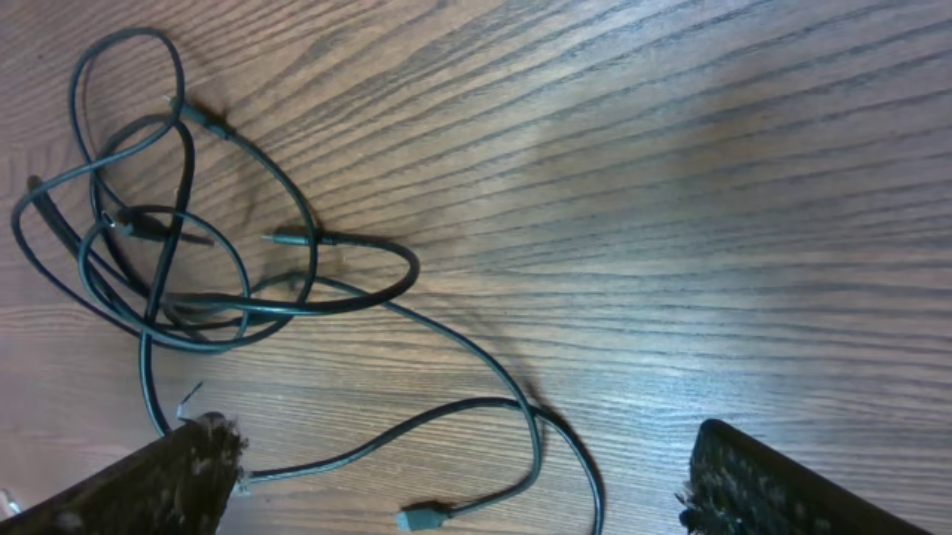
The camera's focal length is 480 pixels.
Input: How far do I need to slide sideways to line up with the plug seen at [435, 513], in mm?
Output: Left: 24 millimetres
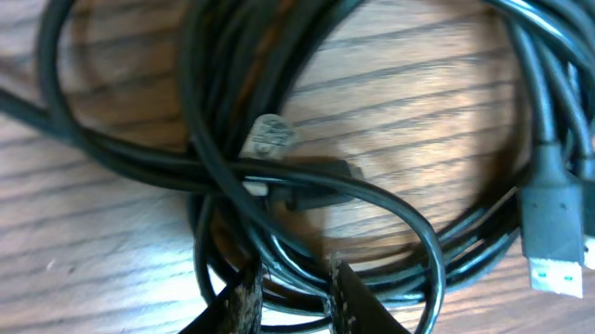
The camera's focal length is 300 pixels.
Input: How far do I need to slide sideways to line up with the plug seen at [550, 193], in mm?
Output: Right: 78 millimetres
